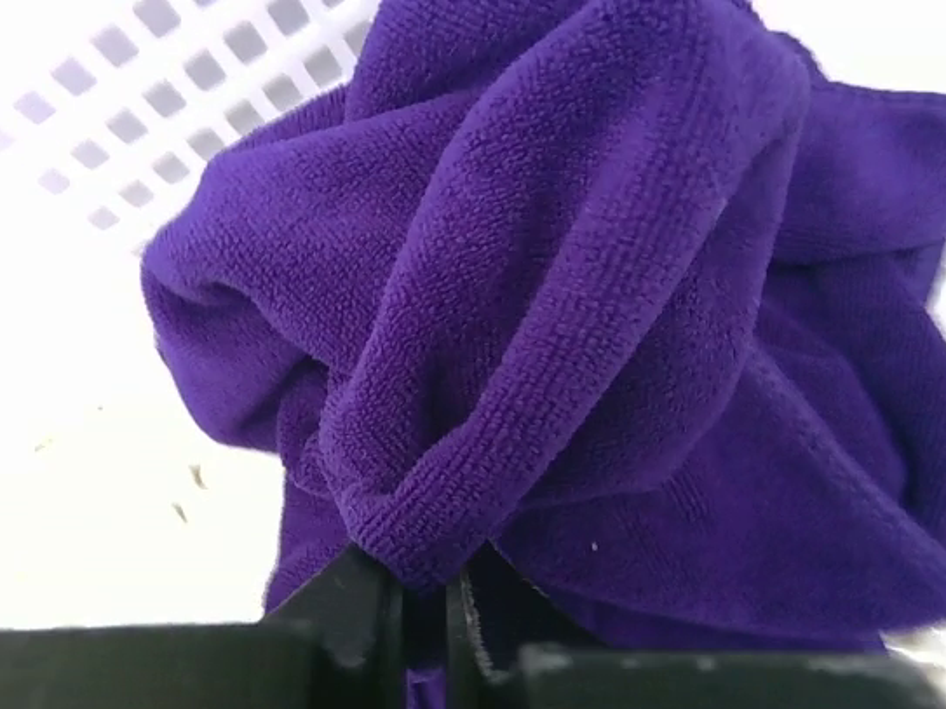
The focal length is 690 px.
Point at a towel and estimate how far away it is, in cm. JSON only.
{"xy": [567, 291], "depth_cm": 8.8}
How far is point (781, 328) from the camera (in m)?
0.142
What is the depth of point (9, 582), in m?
0.232
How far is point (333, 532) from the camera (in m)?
0.132
